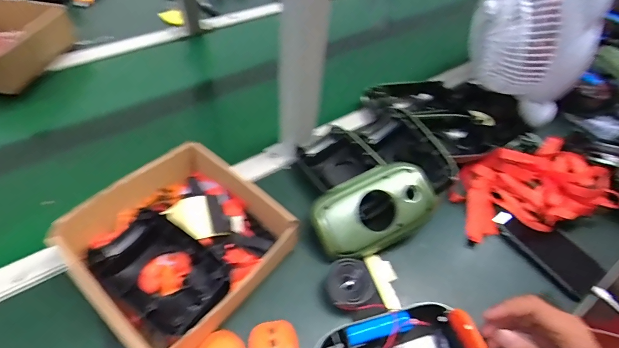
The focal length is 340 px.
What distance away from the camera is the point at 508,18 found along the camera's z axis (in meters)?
0.540

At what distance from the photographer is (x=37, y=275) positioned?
15.90 inches

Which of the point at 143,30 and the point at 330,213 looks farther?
the point at 143,30

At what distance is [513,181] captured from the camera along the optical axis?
1.682 ft

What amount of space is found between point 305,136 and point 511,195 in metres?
0.323

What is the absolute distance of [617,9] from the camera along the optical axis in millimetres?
799

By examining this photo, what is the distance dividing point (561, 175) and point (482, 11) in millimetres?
296

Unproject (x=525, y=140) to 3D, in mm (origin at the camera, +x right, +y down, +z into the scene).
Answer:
(366, -56, 581)

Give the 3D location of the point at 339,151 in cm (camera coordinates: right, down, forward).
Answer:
(4.5, -3.3, 51.4)

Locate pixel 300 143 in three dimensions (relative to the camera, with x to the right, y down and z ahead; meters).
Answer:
(-0.014, -0.047, 0.534)

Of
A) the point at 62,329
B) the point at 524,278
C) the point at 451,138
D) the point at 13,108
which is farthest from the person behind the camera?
the point at 13,108

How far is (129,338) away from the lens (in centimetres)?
32.1

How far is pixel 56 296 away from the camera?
1.294 ft

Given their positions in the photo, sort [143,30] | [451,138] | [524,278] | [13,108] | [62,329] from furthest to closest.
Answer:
[143,30] → [13,108] → [451,138] → [524,278] → [62,329]

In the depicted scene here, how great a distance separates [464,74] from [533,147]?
0.251 m

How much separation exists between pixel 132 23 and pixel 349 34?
785mm

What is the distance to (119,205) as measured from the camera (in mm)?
432

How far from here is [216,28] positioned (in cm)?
77.8

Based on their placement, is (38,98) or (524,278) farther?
(38,98)

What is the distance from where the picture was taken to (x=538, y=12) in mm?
517

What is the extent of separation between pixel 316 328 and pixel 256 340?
0.236 ft

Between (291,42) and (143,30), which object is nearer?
(291,42)

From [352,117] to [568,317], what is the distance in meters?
0.427
